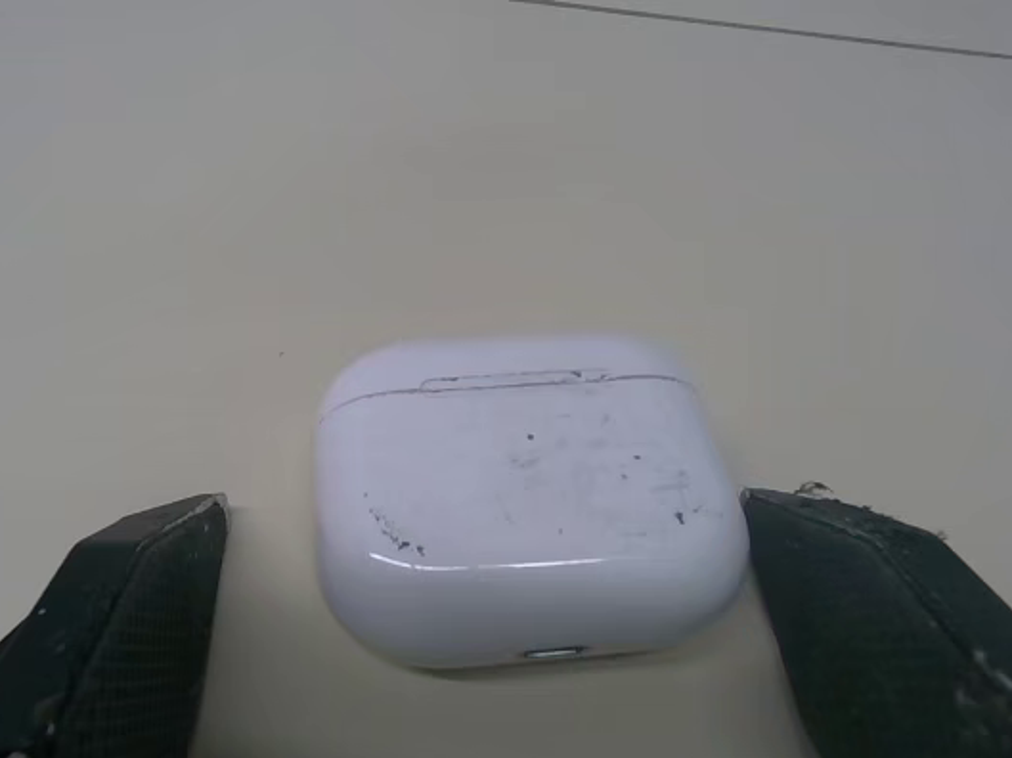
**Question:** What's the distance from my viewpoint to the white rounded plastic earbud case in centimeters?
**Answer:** 8.6

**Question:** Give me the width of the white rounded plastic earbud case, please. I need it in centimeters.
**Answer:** 5.0

